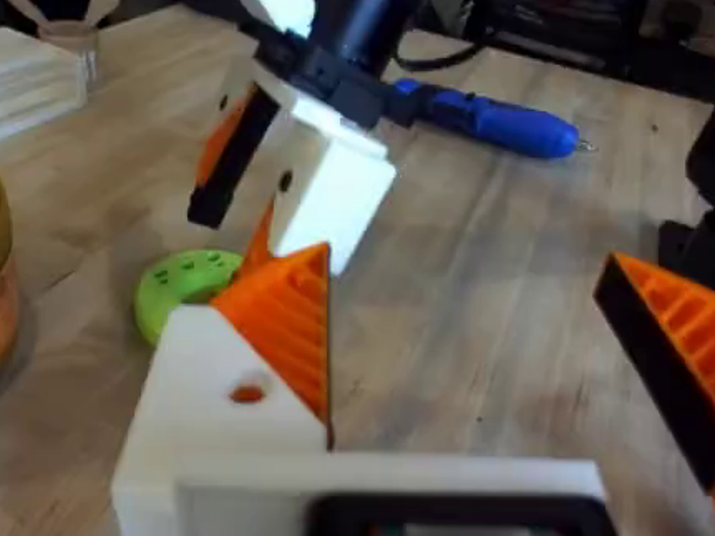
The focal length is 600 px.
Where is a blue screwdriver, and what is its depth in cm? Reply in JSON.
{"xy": [523, 130], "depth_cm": 62.1}
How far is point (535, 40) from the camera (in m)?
1.73
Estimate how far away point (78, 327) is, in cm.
38.2
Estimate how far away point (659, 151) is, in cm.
69.5
